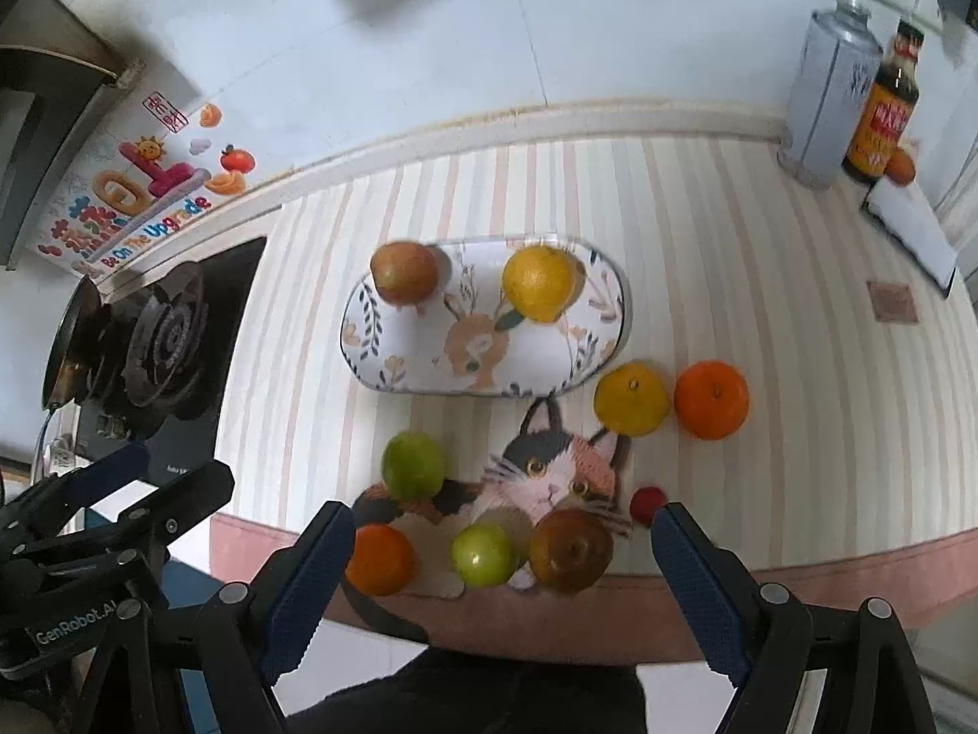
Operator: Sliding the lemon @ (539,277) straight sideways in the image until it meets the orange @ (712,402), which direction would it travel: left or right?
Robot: right
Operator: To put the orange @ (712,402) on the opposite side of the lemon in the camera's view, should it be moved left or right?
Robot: left
